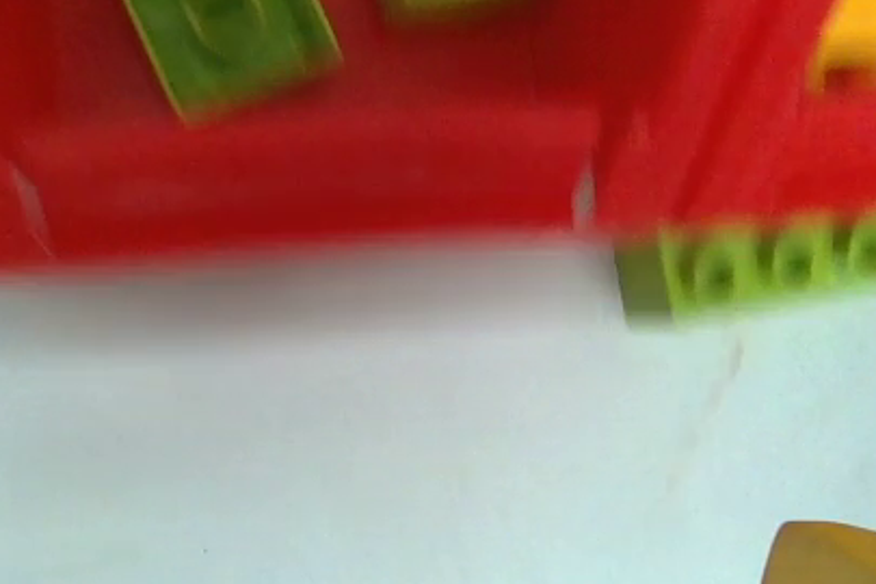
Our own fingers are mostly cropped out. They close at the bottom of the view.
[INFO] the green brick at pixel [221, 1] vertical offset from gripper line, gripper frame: 4.6 cm up
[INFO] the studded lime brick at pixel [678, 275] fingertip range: 9.9 cm
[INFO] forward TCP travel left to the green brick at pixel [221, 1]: 9.2 cm
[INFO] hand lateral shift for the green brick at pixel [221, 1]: 2.1 cm to the left
